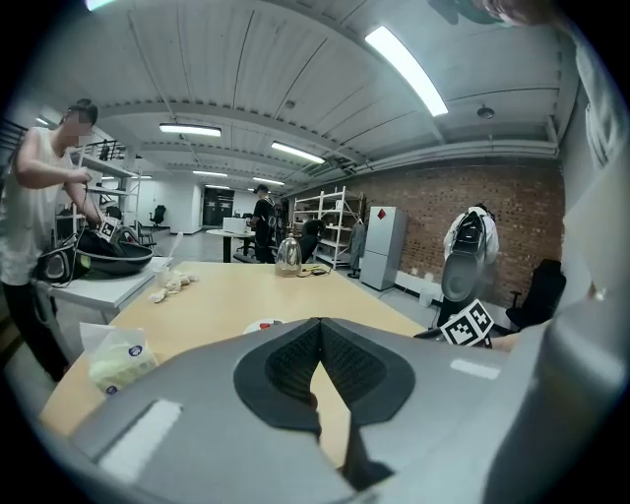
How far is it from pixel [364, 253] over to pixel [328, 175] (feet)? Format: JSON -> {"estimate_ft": 9.3}
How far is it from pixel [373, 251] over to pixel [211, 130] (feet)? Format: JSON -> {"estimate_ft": 11.7}
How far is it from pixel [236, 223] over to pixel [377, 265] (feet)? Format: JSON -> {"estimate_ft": 8.5}
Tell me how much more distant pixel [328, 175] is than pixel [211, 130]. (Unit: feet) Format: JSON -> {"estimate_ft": 8.2}
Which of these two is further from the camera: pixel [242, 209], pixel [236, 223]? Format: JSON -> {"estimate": "pixel [242, 209]"}
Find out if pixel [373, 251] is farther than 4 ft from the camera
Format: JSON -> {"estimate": true}
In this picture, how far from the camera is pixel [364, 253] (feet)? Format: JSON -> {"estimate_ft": 9.1}
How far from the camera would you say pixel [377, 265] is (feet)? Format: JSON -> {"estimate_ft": 8.3}
